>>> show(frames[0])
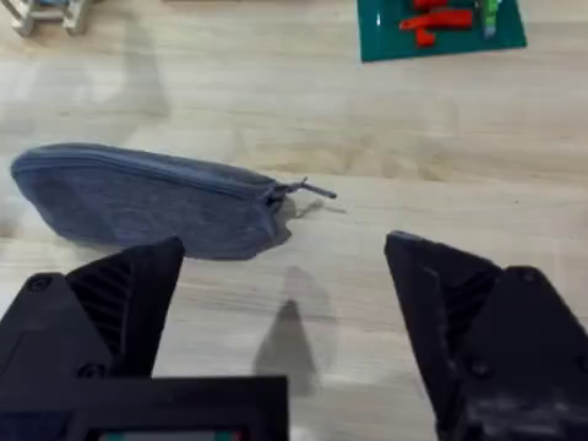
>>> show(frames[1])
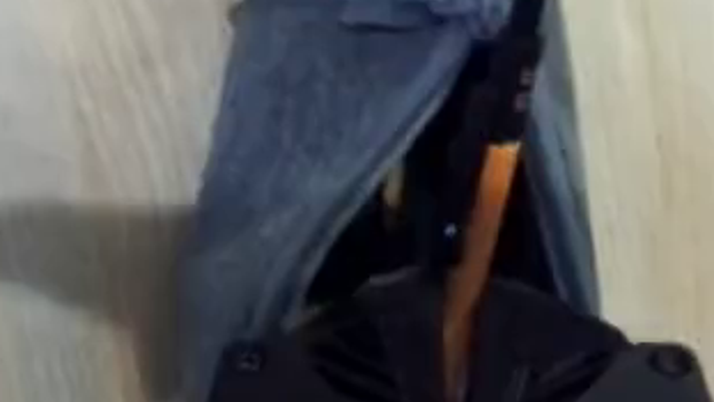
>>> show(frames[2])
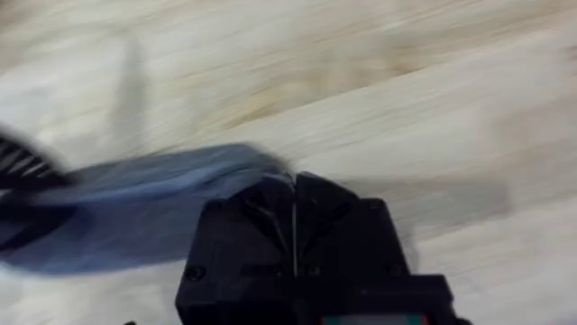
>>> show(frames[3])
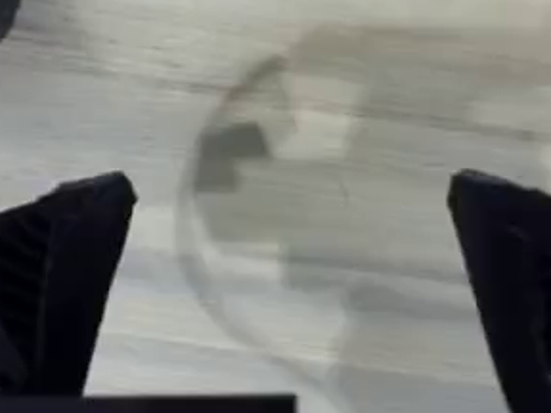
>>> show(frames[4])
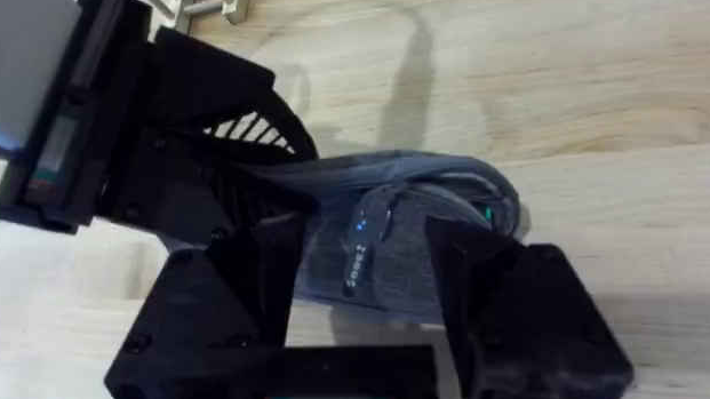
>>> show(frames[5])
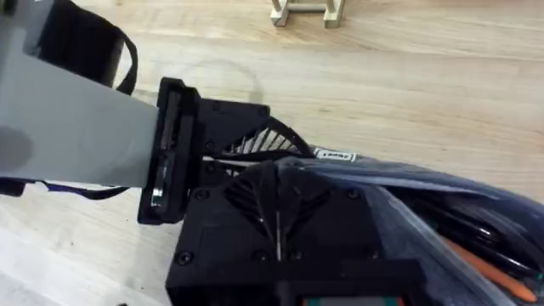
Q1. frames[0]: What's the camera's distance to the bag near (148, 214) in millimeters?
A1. Roughly 375 mm.

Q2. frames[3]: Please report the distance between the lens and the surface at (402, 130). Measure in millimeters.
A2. That's 396 mm.

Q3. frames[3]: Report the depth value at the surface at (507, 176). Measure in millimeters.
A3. Somewhere near 400 mm.

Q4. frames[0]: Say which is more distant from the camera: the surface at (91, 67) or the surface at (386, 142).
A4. That would be the surface at (91, 67).

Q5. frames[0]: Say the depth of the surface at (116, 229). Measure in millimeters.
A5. Depth: 387 mm.

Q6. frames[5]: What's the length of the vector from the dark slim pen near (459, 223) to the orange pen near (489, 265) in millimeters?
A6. Somewhere around 33 mm.

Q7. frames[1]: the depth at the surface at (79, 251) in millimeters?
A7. Around 257 mm.

